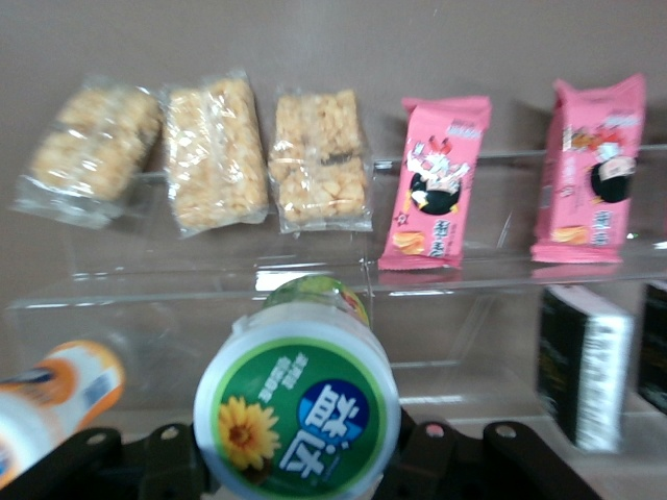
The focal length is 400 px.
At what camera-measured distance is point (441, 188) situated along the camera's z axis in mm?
261

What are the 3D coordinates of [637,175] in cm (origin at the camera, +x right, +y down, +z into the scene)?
(24.3, -6.1, 32.2)

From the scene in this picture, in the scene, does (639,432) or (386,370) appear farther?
(639,432)

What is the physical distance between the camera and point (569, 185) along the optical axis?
260 millimetres

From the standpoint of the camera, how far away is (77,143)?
0.281m

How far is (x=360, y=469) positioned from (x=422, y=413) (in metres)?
0.298

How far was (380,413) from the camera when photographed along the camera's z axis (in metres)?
0.106

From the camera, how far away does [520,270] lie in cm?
33.7

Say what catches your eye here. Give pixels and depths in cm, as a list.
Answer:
- green gum (298, 411): 10.3 cm

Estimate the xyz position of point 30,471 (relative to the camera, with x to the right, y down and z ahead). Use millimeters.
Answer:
(-68, 49, 88)

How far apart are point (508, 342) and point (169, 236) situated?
11.87 inches

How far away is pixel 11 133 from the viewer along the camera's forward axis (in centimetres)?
32.2

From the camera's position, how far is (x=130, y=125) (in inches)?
11.37

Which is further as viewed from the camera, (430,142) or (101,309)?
(101,309)

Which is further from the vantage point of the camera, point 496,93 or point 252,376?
point 496,93

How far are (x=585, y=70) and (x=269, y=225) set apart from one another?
28.0cm

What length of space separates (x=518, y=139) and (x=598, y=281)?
0.411ft

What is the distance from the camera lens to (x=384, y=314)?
13.47 inches
